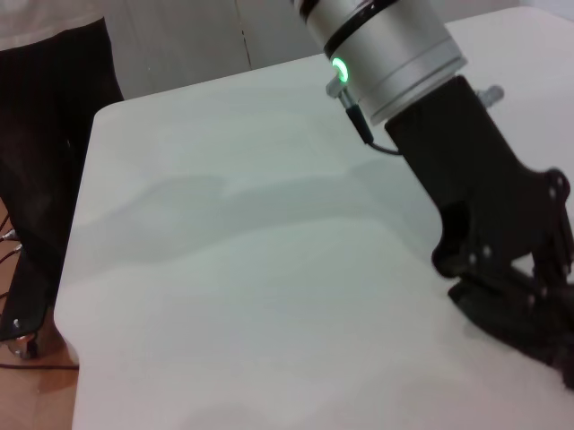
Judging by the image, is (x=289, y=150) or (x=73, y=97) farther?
(x=73, y=97)

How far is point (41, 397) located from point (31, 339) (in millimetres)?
152

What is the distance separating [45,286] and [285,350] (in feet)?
4.346

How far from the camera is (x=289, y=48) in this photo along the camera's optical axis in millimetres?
1916

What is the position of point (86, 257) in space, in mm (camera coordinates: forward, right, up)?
(438, -166, -33)

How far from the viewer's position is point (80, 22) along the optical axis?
1256mm

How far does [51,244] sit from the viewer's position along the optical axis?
1394 mm

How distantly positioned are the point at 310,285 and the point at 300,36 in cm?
166.8

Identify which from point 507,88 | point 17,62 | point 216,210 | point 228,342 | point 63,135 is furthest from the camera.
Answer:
point 63,135

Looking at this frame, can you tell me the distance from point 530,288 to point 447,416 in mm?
78

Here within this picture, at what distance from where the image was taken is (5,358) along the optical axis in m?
1.443

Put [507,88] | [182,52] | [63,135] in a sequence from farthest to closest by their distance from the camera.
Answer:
[182,52] → [63,135] → [507,88]

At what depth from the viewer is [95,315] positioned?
0.382 meters

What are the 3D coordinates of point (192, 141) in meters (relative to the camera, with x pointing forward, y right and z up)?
(0.574, -0.106, 0.079)

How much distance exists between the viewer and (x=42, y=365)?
4.614 ft

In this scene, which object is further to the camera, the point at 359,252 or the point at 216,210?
the point at 216,210

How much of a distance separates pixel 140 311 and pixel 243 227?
105 mm

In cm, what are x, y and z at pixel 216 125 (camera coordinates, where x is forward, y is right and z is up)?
(59.4, -8.4, 9.9)

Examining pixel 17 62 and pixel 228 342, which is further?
pixel 17 62

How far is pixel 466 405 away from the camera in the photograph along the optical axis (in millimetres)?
281

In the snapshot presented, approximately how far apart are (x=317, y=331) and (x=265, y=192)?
17.0cm

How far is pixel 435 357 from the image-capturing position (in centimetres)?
30.7

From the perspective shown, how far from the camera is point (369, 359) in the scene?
314 millimetres
